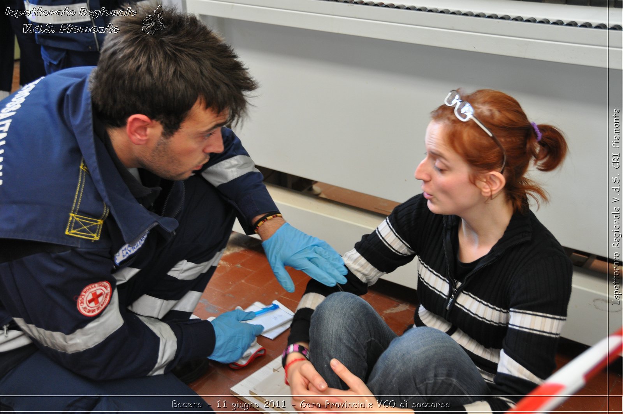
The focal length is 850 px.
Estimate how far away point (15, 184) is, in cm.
149.5
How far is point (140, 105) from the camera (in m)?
1.55
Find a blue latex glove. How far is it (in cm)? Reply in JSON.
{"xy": [303, 257], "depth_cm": 182.5}
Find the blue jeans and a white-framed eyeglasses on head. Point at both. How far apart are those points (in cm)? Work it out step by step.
Blue jeans: at (392, 356), depth ~ 153.6 cm
White-framed eyeglasses on head: at (468, 115), depth ~ 153.1 cm
Gap in the image plane ~ 45.9 cm
Depth gap = 153.6 - 153.1 = 0.5 cm
Total distance = sqrt(gap in the image plane**2 + depth gap**2) = sqrt(45.9**2 + 0.5**2) = 45.9 cm
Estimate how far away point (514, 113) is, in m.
1.53
